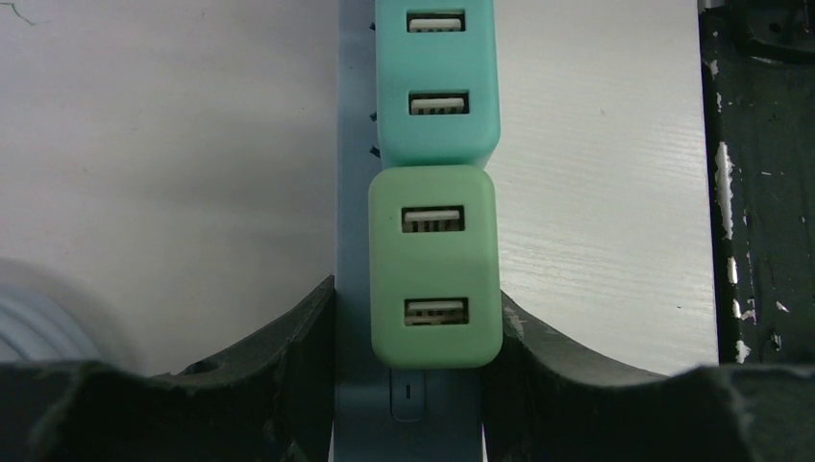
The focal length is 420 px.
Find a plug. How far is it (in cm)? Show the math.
Pixel: (436, 329)
Endpoints: (431, 165), (438, 368)
Size in the image = √((438 − 431)² + (368 − 165)²) = 203 px
True size ≈ 4.1 cm
Distance from the camera = focal length × true size ÷ size in the image = 420 × 4.1 ÷ 203 = 8.5 cm
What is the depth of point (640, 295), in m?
0.173
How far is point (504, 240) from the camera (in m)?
0.171
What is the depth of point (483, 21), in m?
0.092
